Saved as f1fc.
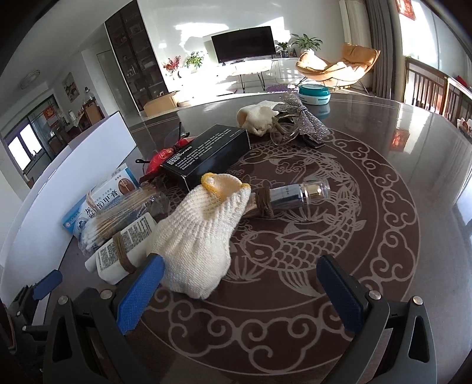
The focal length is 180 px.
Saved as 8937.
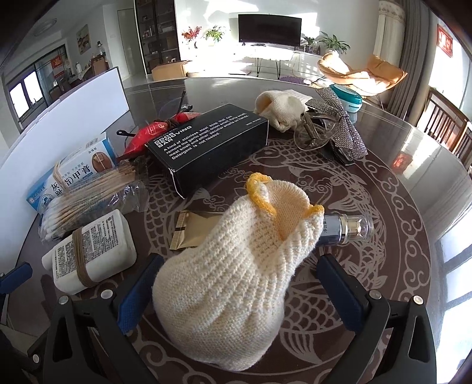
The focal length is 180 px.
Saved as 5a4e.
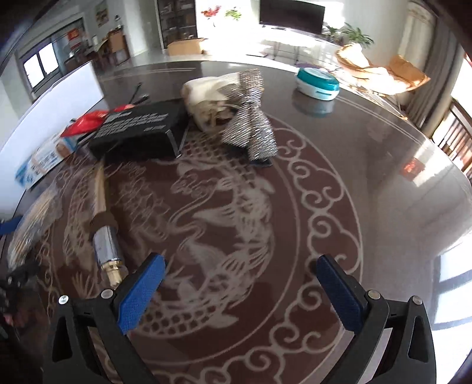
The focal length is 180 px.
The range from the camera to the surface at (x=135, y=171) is 0.152m.
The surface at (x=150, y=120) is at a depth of 0.137m.
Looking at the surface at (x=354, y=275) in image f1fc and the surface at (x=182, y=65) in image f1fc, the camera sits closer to the surface at (x=354, y=275) in image f1fc.
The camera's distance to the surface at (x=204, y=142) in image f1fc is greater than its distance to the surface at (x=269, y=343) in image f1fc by 0.120m.
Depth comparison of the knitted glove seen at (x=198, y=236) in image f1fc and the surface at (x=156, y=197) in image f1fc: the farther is the surface at (x=156, y=197) in image f1fc.
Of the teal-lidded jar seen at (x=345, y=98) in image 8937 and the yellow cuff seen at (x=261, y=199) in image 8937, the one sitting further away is the teal-lidded jar.
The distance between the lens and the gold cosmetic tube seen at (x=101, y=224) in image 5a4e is 0.107m.
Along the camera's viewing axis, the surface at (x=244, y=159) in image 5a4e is 0.157m out.
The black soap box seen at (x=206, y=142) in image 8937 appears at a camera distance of 0.138m.
